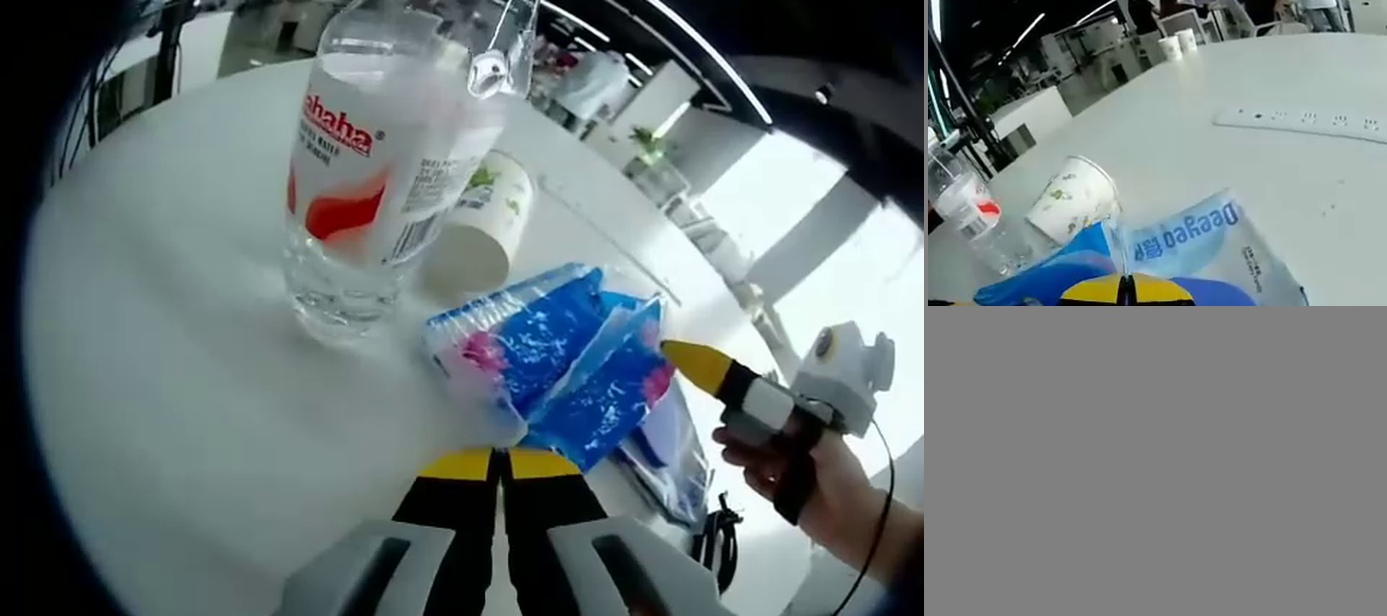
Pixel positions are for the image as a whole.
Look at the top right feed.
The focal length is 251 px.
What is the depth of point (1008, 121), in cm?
172.8
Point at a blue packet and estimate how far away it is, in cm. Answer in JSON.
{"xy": [1034, 287], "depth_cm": 15.5}
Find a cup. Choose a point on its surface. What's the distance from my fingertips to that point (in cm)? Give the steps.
Where the fingertips would meet: at (1144, 267), depth ≈ 12.8 cm
Cup: at (1074, 199), depth ≈ 22.5 cm
Forward = object depth - fingertip depth = 22.5 - 12.8 = 9.7 cm
Right of the fingertips ≈ -5.6 cm
Down from the fingertips ≈ -2.4 cm
Total distance = sqrt(forward^2 + right^2 + down^2) = sqrt(9.7^2 + (-5.6)^2 + (-2.4)^2) = 11.5 cm
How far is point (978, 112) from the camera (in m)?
0.60
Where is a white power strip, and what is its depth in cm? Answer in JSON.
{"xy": [1318, 123], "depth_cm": 22.4}
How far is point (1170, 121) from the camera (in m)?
0.40
